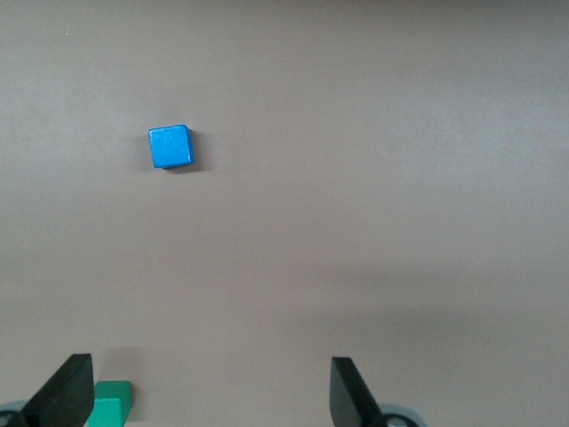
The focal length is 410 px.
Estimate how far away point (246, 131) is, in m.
0.567
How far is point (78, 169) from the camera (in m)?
0.569
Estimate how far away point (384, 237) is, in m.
0.586
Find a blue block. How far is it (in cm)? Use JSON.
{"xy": [171, 144], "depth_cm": 52.1}
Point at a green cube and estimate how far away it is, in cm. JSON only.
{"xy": [111, 410], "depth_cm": 55.8}
